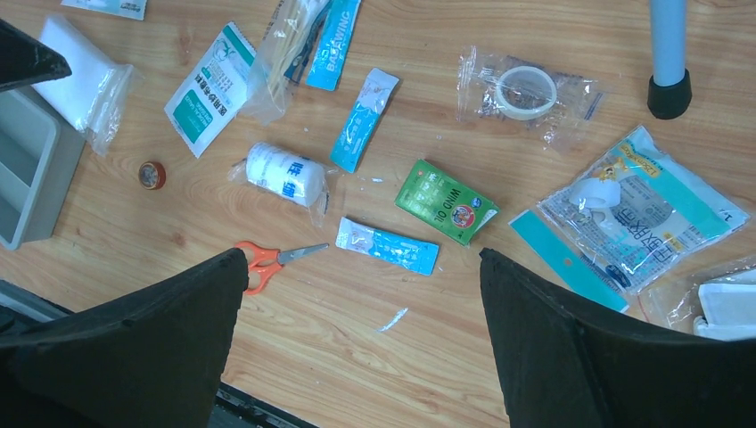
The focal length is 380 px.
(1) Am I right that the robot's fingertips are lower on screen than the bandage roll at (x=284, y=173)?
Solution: Yes.
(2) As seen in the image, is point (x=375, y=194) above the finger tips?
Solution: Yes.
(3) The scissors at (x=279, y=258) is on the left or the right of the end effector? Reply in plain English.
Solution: Relative to the end effector, the scissors at (x=279, y=258) falls on the left.
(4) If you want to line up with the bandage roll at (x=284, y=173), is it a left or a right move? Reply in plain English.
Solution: The lateral correction needed for the bandage roll at (x=284, y=173) is to the left.
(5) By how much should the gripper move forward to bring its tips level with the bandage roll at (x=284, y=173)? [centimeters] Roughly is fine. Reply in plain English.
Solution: Along the gripper's pointing direction, the bandage roll at (x=284, y=173) lies ahead of the fingertips by 11cm.
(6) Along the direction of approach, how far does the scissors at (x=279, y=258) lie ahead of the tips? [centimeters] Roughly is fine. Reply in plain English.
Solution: For the fingertips to be even with the scissors at (x=279, y=258), the arm must advance 9cm.
